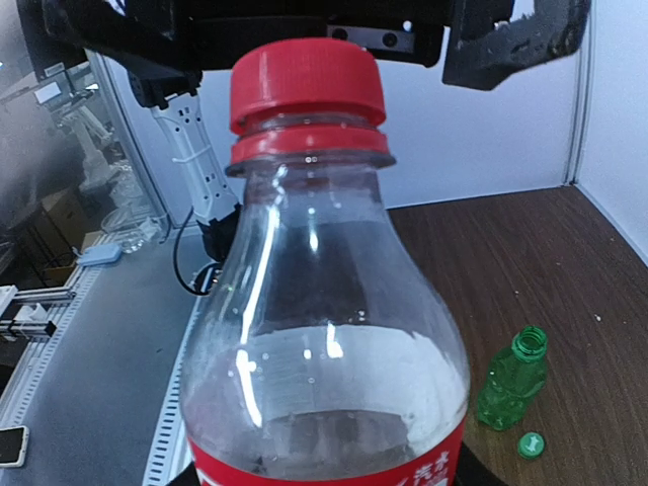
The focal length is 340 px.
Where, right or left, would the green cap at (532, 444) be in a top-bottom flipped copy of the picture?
right
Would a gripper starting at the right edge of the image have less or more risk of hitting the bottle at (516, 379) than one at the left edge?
more
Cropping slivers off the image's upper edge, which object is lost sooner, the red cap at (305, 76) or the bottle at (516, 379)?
the red cap
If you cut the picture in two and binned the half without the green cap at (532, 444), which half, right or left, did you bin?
left
